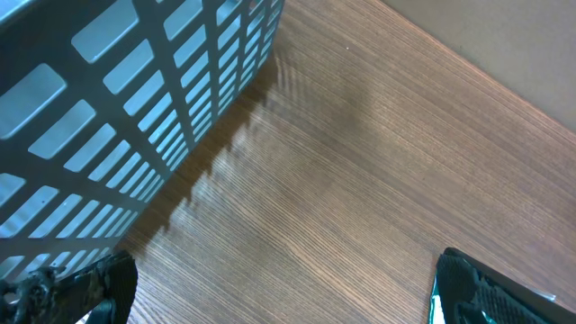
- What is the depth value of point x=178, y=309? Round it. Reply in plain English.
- The depth of point x=178, y=309 is 0.29 meters.
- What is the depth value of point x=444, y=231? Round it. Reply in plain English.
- The depth of point x=444, y=231 is 0.35 meters.
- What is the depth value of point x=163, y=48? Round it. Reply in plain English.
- The depth of point x=163, y=48 is 0.14 meters.
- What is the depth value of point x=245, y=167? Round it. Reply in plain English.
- The depth of point x=245, y=167 is 0.34 meters.
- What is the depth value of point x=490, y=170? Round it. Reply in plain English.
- The depth of point x=490, y=170 is 0.39 meters.
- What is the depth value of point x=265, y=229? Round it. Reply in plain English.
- The depth of point x=265, y=229 is 0.32 meters.
